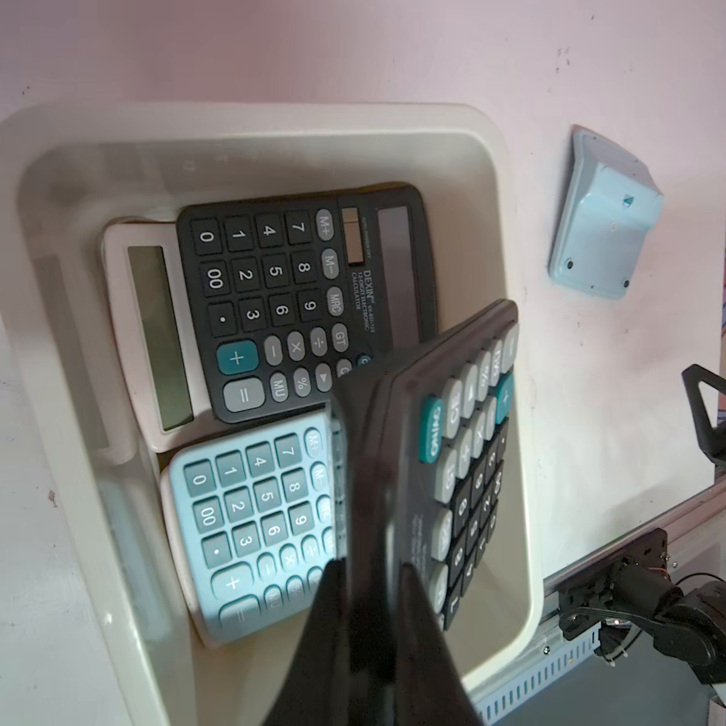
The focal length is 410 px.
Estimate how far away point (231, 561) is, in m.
0.244
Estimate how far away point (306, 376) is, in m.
0.251
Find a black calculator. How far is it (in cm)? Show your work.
Location: (310, 273)
Endpoints: (192, 318), (433, 278)
Apparent span = sqrt((433 - 192)^2 + (318 - 278)^2) = 244 px
Real span: about 14.6 cm
Depth = focal length * real span / apparent span = 410 * 14.6 / 244 = 24.5 cm
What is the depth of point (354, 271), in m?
0.253
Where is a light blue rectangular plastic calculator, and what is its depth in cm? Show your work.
Location: (249, 482)
Endpoints: (236, 432), (286, 616)
Apparent span = sqrt((286 - 236)^2 + (616 - 432)^2) = 191 px
Real span: about 12.0 cm
Depth = focal length * real span / apparent span = 410 * 12.0 / 191 = 25.8 cm
